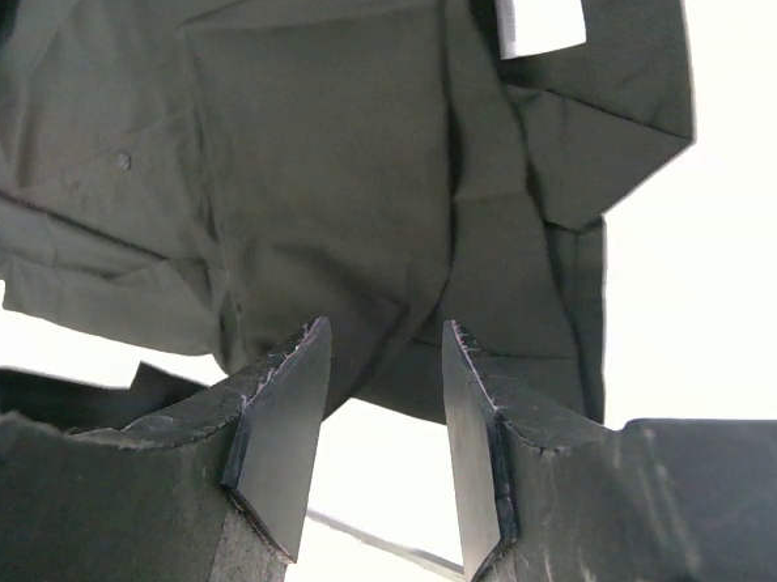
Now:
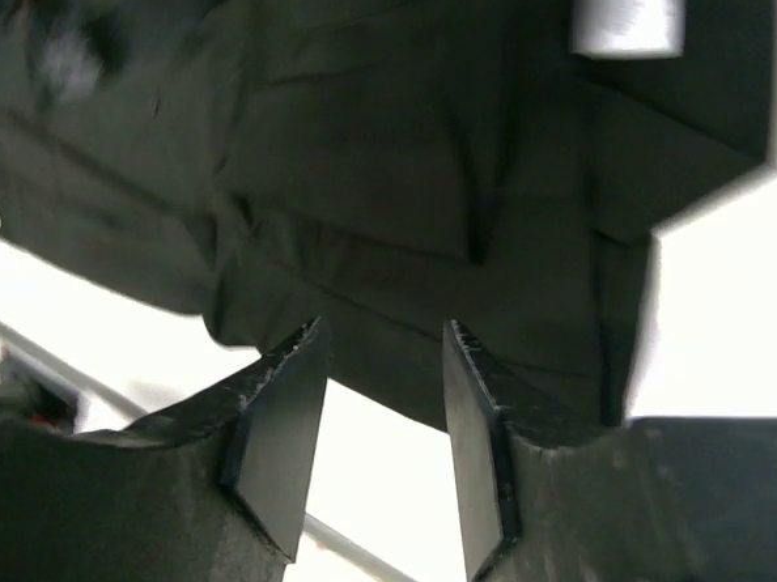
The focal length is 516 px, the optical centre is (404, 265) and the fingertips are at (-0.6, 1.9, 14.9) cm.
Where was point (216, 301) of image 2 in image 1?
[220, 338]
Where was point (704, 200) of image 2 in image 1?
[642, 181]
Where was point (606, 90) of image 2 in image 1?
[534, 92]
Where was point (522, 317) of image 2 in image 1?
[498, 313]
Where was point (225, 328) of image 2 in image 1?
[233, 360]
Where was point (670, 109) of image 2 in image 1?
[593, 100]
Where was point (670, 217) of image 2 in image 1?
[617, 201]
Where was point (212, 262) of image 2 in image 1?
[209, 302]
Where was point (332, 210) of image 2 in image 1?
[310, 228]
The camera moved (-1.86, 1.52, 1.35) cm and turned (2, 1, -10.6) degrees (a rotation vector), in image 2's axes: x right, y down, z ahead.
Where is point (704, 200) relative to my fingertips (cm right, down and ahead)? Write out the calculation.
Match in image 1: (642, 181)
Lens distortion: small
Corrected for the turn = (642, 181) rotated by (-2, -1, 10.6) degrees = (640, 244)
Shift in x = 640 − 704 = -64 px
Pixels from centre = 640 − 404 = 236 px
Depth = (focal length × move right − pixels from centre × move ahead) ÷ shift = (516 × (-1.86) − 236 × 1.35) ÷ (-64) = (-959.76 − 318.6) ÷ (-64) = -1278.36 ÷ (-64) = 20.0 cm
Right of the camera ≈ 11.8 cm
Down from the camera ≈ -2.5 cm
From the fingertips = (right, down, depth) − fingertips = (11.8, -2.5, 20.0) − (-0.6, 1.9, 14.9) = (12.4, -4.4, 5.1) cm
Between the fingers? no
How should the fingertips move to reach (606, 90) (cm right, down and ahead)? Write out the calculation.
Match in image 1: (534, 92)
Lens distortion: small
Corrected for the turn = (534, 92) rotated by (-2, -1, 10.6) degrees = (551, 138)
Shift in x = 551 − 606 = -55 px
Pixels from centre = 551 − 404 = 147 px
Depth = (focal length × move right − pixels from centre × move ahead) ÷ shift = (516 × (-1.86) − 147 × 1.35) ÷ (-55) = (-959.76 − 198.45) ÷ (-55) = -1158.21 ÷ (-55) = 21.1 cm
Right of the camera = (x − centre x) × depth ÷ focal length = (606 − 404) × 21.1 ÷ 516 = 8.3 cm
Down from the camera = (y − centre y) × depth ÷ focal length = (90 − 265) × 21.1 ÷ 516 = -7.2 cm
From the fingertips = (right, down, depth) − fingertips = (8.3, -7.2, 21.1) − (-0.6, 1.9, 14.9) = (8.9, -9.1, 6.2) cm
Between the fingers? no
